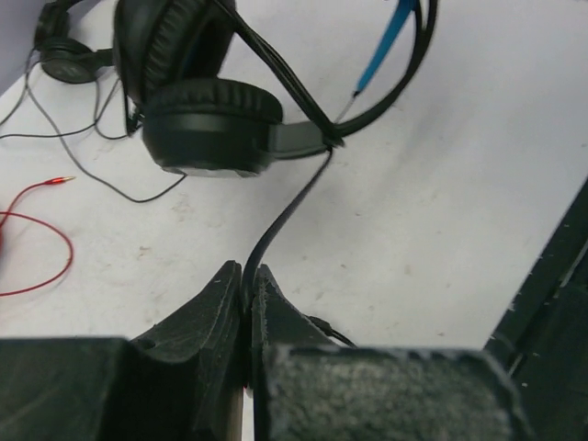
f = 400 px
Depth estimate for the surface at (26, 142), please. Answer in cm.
Its depth is about 51.8 cm.
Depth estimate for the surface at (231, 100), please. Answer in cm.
Its depth is about 24.4 cm.
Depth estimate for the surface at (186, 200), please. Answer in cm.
Its depth is about 47.4 cm.
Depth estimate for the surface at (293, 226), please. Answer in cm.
Its depth is about 45.5 cm.
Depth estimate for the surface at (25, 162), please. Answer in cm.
Its depth is about 50.8 cm.
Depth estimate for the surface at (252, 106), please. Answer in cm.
Its depth is about 24.9 cm.
